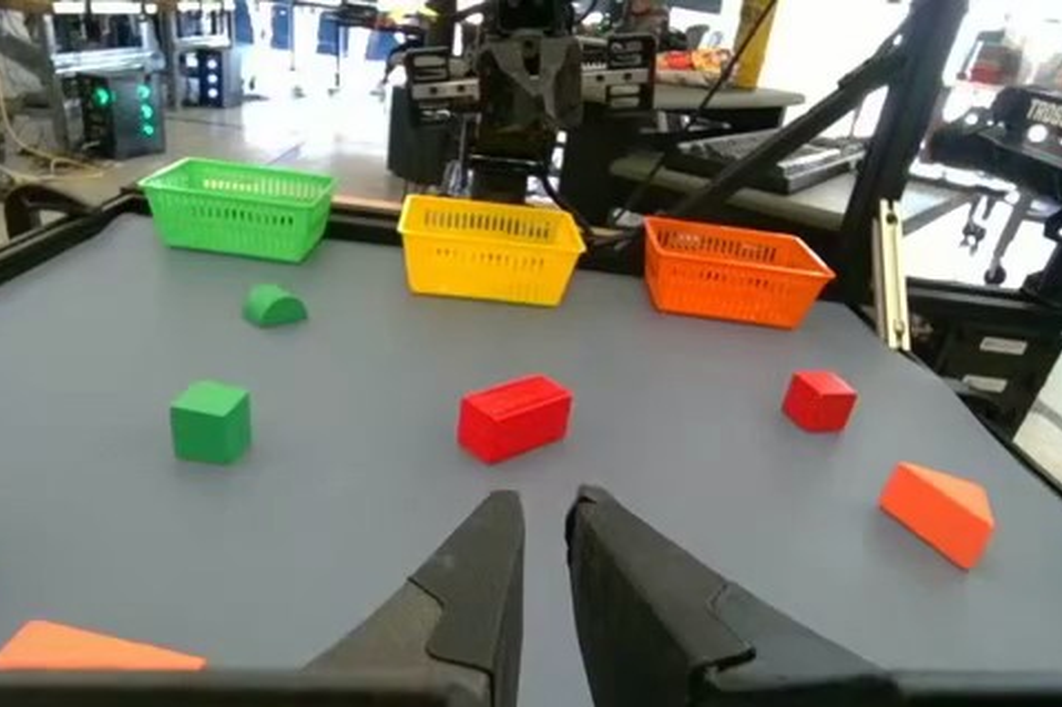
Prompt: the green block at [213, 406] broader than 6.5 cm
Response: no

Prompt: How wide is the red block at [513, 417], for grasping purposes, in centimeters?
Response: Looks like 4 cm.

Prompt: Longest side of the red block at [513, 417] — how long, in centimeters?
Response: That's around 7 cm.

